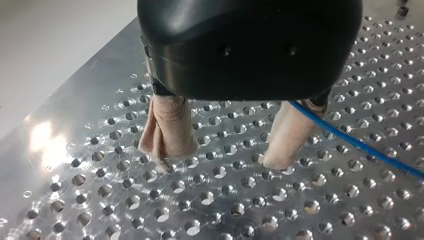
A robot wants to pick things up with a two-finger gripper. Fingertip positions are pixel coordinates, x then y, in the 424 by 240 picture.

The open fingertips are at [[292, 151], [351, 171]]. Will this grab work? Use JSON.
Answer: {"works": true}

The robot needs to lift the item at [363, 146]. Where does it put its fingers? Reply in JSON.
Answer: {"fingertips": [[316, 130], [324, 173]]}

